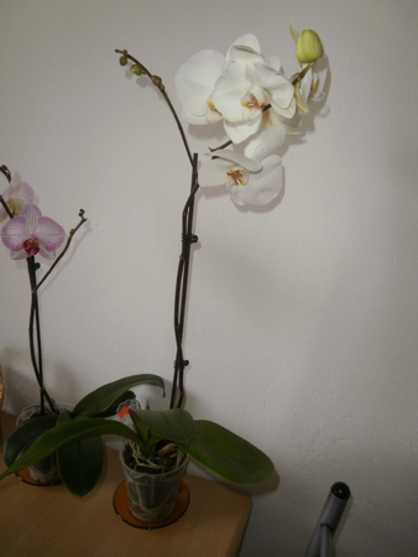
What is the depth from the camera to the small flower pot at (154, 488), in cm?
72.4
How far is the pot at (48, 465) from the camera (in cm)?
81.5
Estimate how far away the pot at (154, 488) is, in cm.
72.4
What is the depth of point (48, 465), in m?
0.760
